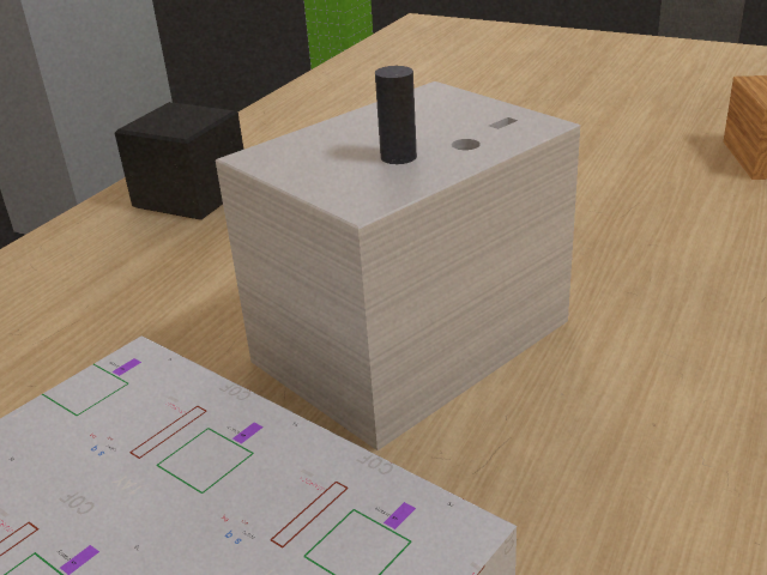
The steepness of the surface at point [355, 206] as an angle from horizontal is 0°.
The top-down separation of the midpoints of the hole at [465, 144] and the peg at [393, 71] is 2.2 centimetres.
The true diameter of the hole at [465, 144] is 0.9 centimetres.
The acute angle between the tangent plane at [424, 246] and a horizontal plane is 90°.
